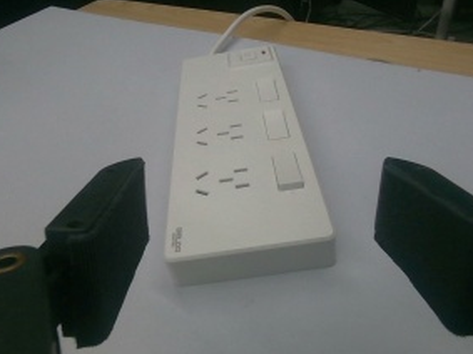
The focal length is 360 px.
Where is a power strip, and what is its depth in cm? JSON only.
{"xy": [249, 227], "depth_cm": 18.4}
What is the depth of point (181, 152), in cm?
23.6
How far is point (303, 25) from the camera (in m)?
0.444
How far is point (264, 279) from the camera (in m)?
0.187
